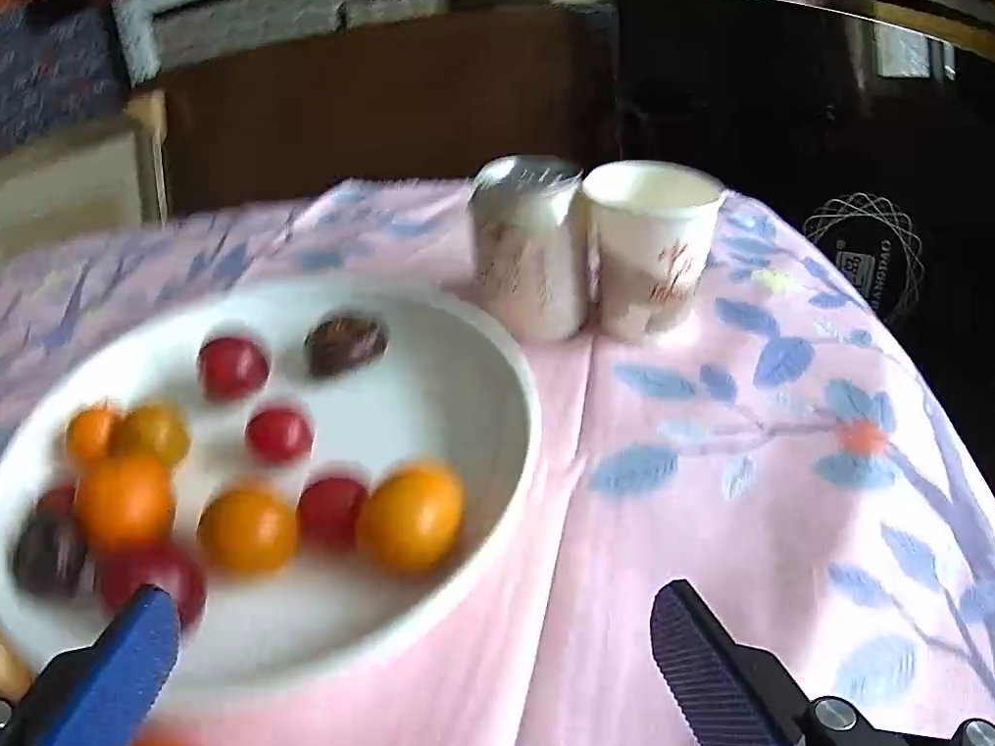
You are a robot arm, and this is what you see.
the tomato at (235, 369) width estimate = 36 mm.
viewer distance to the white plate = 278 mm.
